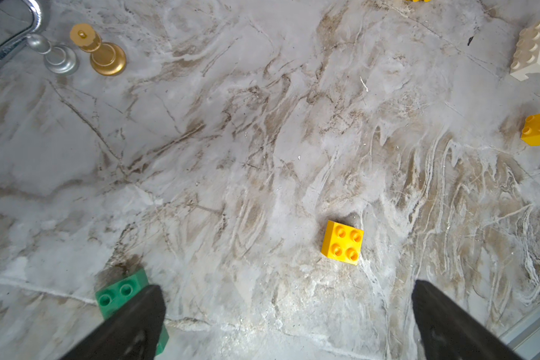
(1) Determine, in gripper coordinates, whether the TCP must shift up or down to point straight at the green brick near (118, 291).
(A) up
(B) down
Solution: (B)
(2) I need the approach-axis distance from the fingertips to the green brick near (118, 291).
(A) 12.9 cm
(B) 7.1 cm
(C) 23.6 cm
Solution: (B)
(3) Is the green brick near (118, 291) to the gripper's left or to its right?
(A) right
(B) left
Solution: (B)
